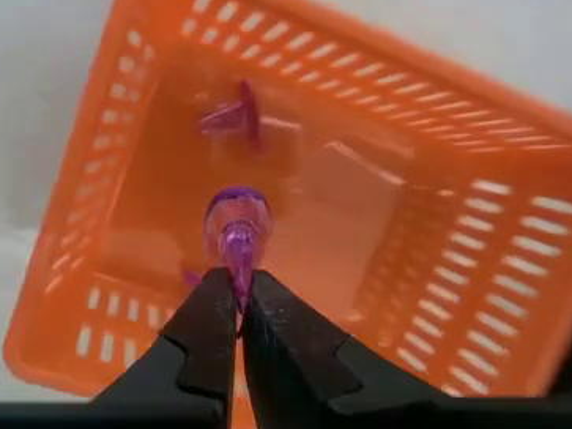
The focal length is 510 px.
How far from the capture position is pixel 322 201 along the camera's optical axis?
19.3 cm

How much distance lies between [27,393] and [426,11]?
0.662 feet

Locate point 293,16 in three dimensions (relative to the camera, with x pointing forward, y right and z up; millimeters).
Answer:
(125, 1, 48)

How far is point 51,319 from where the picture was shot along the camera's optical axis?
0.13 meters

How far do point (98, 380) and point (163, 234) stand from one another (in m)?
0.06

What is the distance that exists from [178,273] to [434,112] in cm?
10.0

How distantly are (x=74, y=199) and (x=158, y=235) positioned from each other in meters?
0.06

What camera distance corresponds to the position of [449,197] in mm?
206

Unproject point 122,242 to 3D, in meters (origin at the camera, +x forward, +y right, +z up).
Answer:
(0.174, -0.058, -0.010)

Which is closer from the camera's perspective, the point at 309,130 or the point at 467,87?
the point at 467,87

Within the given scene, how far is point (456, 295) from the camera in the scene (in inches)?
7.76

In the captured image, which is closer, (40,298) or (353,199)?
(40,298)

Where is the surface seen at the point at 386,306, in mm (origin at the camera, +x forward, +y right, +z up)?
(210, 38, -36)

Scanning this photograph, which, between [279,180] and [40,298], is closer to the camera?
[40,298]

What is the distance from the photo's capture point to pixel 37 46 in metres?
0.15

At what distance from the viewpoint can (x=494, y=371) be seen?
178 mm

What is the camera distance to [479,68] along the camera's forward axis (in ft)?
0.66

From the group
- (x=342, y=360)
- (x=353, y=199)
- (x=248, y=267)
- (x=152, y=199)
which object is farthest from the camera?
(x=353, y=199)

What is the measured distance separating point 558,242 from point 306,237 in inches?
3.09

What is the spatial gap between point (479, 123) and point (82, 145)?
116 millimetres

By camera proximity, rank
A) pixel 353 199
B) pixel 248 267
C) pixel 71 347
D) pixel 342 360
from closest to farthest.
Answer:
pixel 342 360
pixel 248 267
pixel 71 347
pixel 353 199

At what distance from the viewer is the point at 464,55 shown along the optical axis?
0.654 ft

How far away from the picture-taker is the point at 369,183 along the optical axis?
0.20m
